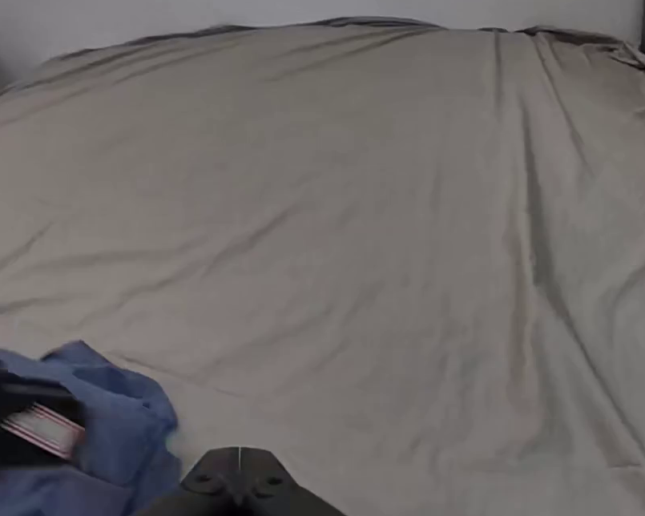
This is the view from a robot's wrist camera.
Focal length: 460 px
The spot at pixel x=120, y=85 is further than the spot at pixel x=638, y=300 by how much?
57.2 cm
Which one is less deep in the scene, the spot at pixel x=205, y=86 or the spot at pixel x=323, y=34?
the spot at pixel x=205, y=86
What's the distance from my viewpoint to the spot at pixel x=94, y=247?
51.3 cm
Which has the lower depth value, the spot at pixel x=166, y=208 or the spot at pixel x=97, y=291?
the spot at pixel x=97, y=291
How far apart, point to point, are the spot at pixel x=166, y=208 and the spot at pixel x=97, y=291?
15.5 cm
